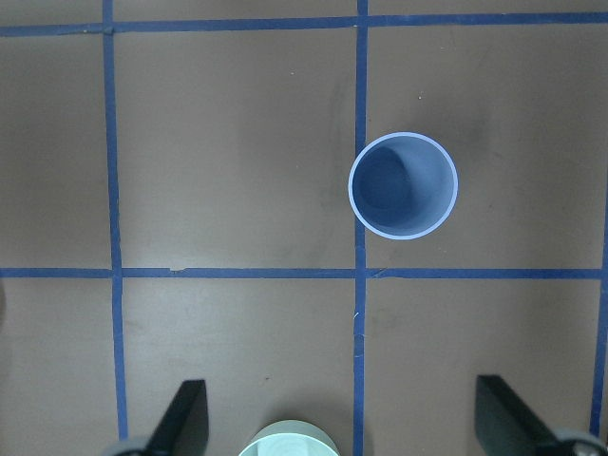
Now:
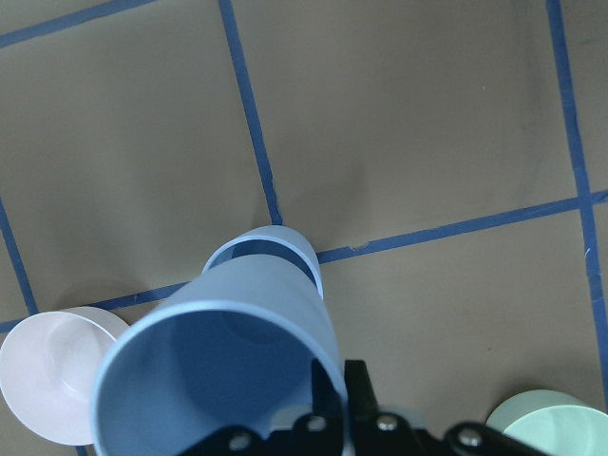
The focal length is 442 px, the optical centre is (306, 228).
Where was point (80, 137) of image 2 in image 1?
out of view
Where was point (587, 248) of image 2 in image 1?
[356, 311]
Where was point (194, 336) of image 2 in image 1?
out of view
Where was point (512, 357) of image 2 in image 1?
[285, 389]
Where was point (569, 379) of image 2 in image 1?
[327, 417]
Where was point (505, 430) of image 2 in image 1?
[253, 446]
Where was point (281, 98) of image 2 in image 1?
[138, 136]
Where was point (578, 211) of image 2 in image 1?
[353, 280]
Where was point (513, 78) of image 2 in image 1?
[320, 164]
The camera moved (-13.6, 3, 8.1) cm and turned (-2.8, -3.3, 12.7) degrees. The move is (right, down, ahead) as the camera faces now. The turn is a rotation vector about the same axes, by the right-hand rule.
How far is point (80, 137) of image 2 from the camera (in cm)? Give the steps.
Match in image 1: out of view, so can't triangulate
Depth: about 37.0 cm
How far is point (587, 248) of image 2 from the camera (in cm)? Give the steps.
Match in image 1: (356, 311)
Lens distortion: small
Without the rotation = (356, 311) rotated by (2.8, 3.3, -12.7) degrees = (396, 274)
Disparity in x = 396 - 587 = -191 px
Pixels from centre = 396 - 306 = 90 px
Depth = (focal length * move right - pixels from centre * move ahead) / disparity = (442 * (-13.6) - 90 * 8.1) / (-191) = (-6011.2 - 729) / (-191) = -6740.2 / (-191) = 35.3 cm
